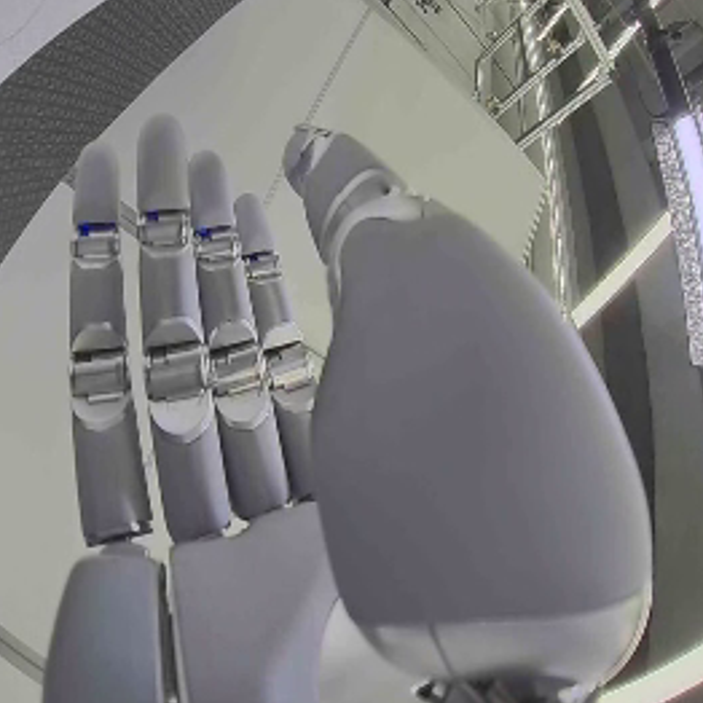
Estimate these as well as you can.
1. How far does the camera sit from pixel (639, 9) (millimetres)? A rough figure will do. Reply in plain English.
Looks like 455 millimeters.
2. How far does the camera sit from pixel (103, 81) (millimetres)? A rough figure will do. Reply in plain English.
Looks like 253 millimeters.
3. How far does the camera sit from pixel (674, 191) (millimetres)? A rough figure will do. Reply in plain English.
Looks like 474 millimeters.
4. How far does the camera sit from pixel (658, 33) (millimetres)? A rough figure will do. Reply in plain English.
Looks like 447 millimeters.
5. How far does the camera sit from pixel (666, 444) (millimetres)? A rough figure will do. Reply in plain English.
Looks like 1826 millimeters.
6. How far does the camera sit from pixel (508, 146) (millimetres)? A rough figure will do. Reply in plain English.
Looks like 1333 millimeters.
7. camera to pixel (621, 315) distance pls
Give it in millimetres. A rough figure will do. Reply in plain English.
Close to 2277 millimeters.
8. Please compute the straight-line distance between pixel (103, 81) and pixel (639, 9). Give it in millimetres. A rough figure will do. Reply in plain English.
Somewhere around 913 millimeters.
